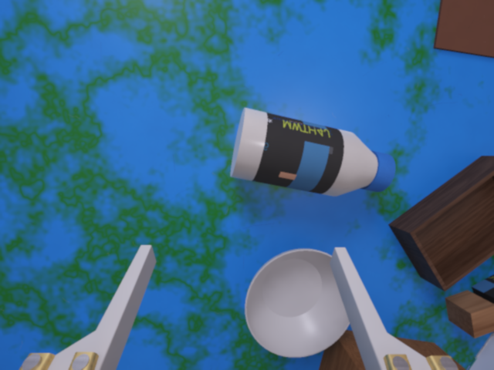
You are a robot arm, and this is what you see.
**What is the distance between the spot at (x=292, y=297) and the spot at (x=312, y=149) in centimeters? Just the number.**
13.2

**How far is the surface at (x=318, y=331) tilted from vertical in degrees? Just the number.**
35

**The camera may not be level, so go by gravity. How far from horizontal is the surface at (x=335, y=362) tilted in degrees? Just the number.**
90

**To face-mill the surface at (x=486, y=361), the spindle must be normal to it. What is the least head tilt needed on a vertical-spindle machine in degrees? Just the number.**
90

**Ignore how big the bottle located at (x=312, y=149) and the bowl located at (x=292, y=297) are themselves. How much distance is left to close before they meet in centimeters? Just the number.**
4.2

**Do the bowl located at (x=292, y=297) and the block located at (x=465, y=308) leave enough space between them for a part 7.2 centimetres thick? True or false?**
true

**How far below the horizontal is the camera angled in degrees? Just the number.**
81

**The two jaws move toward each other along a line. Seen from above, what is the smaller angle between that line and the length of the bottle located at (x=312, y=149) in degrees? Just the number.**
10

